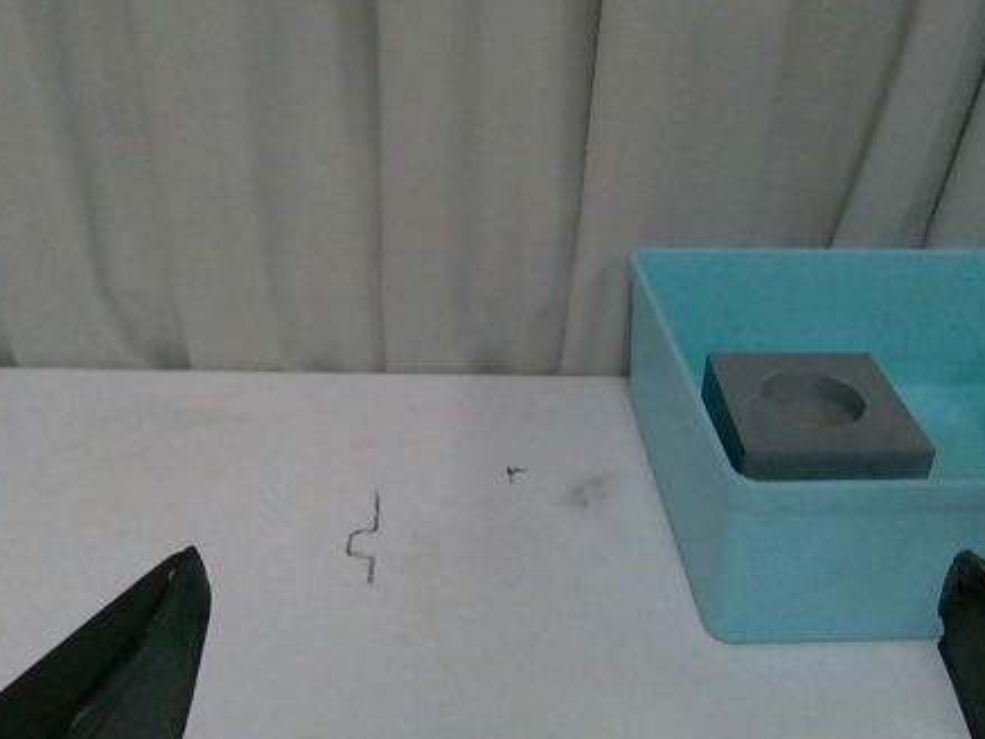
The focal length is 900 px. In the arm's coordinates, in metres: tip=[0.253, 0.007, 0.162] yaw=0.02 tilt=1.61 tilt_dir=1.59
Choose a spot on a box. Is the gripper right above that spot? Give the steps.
Box: pixel (814, 562)
Spot straight below the gripper: below the image
Error right in the image ≈ 0.148 m
Error up in the image ≈ 0.225 m
Image right, in the arm's axes = (cos(yaw), sin(yaw)) = (cos(0.02), sin(0.02)) = (1.000, 0.020)
Image up, in the arm's axes = (-sin(yaw), cos(yaw)) = (-0.020, 1.000)
Move = error right × image right + error up × image up = 0.148 × (1.000, 0.020) + 0.225 × (-0.020, 1.000) = (0.143, 0.228) m
New position = tip + move = (0.253, 0.007) + (0.143, 0.228) = (0.396, 0.235) m
Length of the move = √(0.143² + 0.228²) = 0.269 m
Lined up (within 0.02 m)? 0.269 ≥ 0.02, so no
